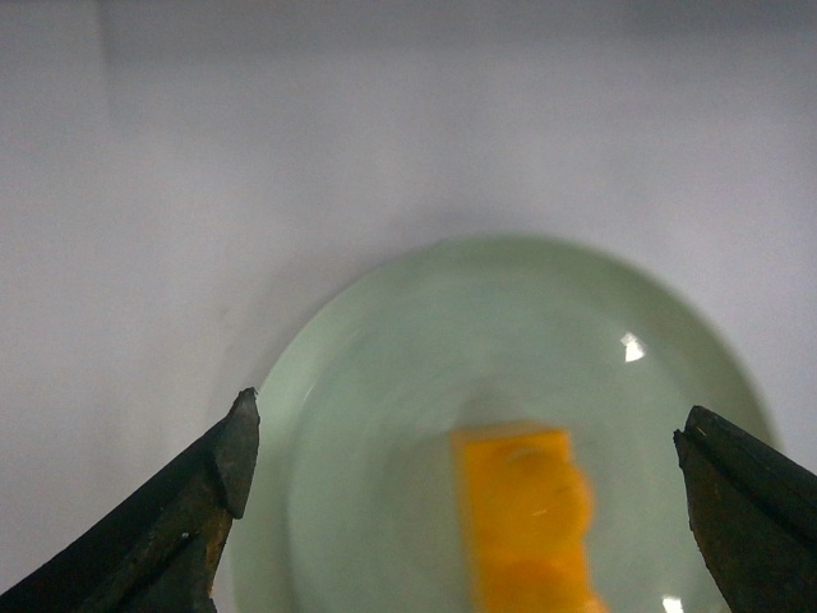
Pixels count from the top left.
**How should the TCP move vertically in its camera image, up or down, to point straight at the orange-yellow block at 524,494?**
down

